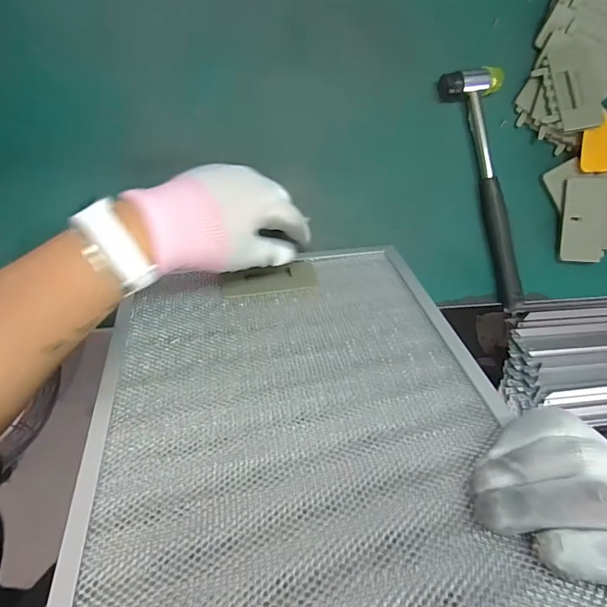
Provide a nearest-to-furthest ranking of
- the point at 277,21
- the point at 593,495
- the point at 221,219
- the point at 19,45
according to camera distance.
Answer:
1. the point at 593,495
2. the point at 221,219
3. the point at 19,45
4. the point at 277,21

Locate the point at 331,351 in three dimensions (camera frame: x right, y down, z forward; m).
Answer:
(0.021, 0.036, 0.326)

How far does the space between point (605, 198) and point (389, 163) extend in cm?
22.6

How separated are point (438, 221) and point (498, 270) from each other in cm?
8.0

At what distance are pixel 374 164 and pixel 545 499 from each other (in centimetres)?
35.6

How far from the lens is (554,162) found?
0.465 m

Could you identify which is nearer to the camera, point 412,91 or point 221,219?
point 221,219

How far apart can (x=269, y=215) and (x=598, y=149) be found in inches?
14.25

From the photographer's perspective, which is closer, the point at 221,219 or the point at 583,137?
the point at 221,219

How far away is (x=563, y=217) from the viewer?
45.5 centimetres

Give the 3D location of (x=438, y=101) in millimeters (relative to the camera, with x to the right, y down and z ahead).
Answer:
(139, -208, 450)

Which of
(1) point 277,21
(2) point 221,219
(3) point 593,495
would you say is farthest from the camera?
(1) point 277,21

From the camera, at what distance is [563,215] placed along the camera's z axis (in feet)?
1.493

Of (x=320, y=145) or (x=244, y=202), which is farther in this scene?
(x=320, y=145)

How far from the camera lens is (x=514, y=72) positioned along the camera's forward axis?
1.490 feet

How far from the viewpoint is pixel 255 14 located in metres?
0.420

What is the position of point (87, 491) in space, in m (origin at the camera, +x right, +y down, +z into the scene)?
(-0.118, 0.102, 0.238)

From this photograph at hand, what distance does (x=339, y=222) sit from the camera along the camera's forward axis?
1.541ft

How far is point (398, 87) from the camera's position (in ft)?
1.463

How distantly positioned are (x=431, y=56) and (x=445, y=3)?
6.0 cm

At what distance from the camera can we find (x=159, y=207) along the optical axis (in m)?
0.301

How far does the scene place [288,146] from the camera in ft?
1.495

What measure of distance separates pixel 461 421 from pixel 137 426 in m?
0.201
